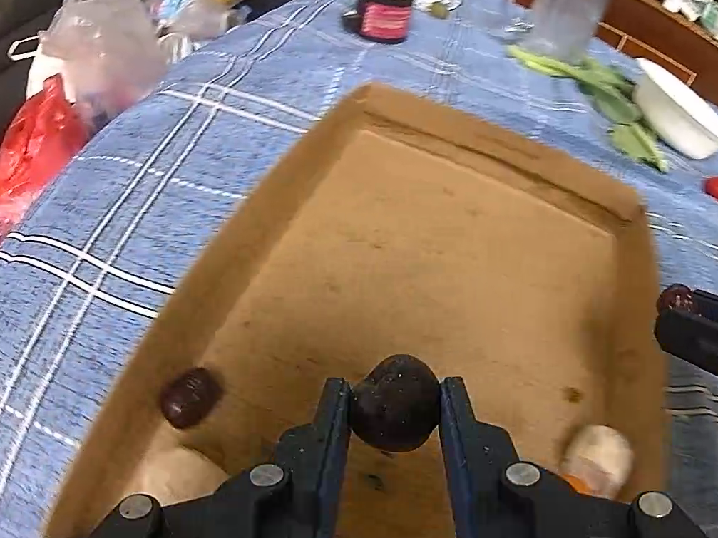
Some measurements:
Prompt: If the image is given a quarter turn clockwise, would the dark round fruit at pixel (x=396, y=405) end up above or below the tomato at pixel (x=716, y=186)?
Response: Above.

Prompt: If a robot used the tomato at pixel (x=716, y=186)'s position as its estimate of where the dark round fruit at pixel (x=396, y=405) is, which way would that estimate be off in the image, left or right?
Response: Right.

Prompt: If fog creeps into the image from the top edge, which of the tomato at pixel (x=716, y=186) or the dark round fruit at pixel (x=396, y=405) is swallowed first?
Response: The tomato.

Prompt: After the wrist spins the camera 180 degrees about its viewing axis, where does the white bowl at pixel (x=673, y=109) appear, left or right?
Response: Left.

